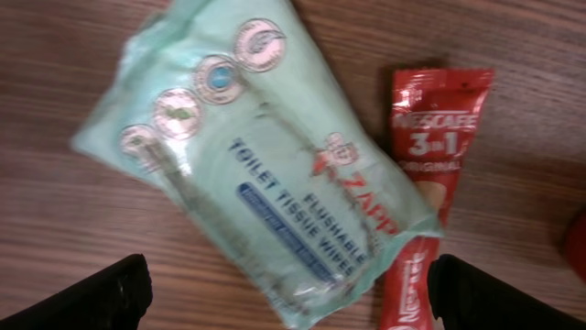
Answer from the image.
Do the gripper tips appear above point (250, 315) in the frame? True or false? True.
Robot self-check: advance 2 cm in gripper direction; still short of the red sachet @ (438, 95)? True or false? True.
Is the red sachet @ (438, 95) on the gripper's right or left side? Right.
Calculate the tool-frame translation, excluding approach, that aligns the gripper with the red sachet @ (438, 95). 5.2 cm right, 4.8 cm up.
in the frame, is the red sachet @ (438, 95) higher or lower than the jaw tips Higher.
